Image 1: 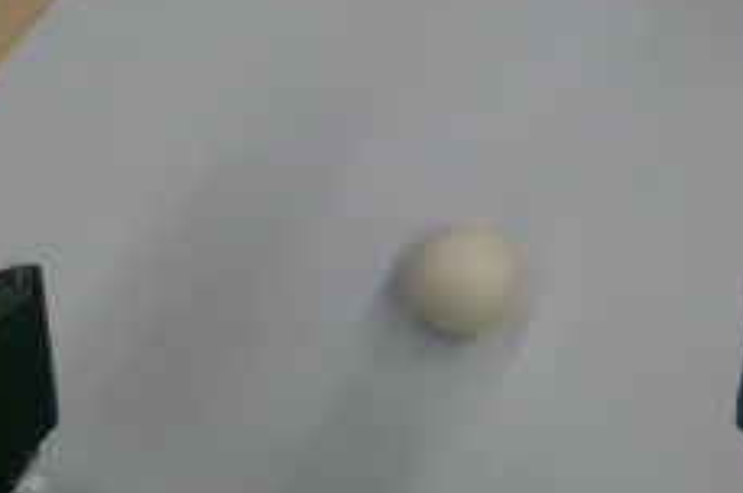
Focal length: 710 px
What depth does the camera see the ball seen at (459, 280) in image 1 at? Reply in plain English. It's roughly 0.236 m from the lens.
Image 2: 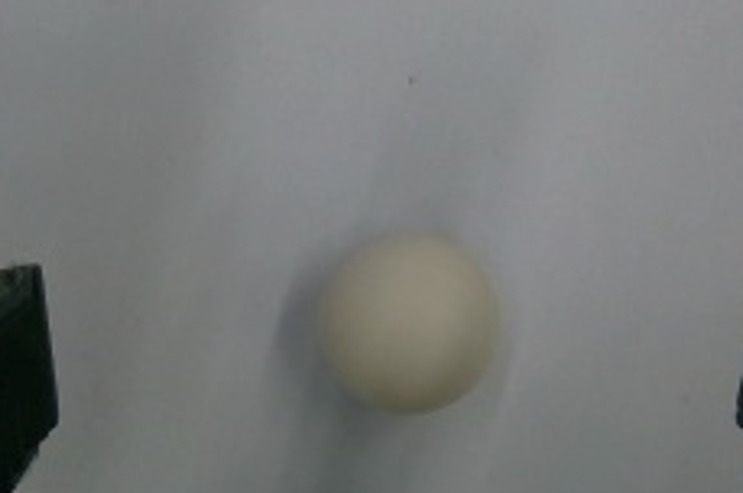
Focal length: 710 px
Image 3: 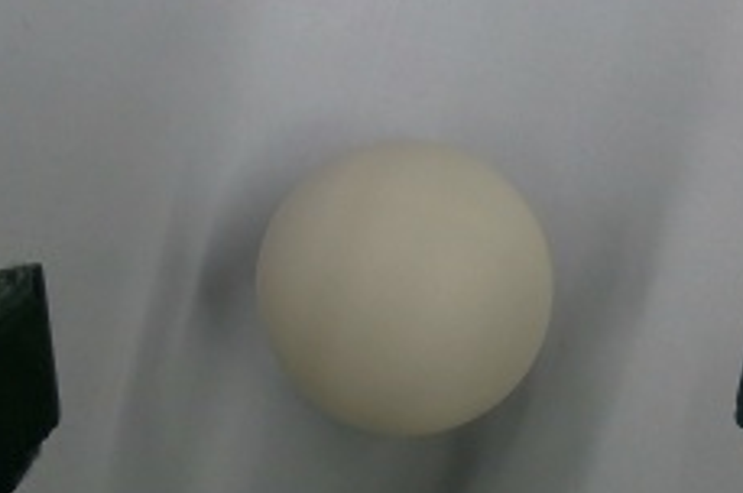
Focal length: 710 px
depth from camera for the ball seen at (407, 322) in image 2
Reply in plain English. The ball seen at (407, 322) in image 2 sits about 0.138 m away.
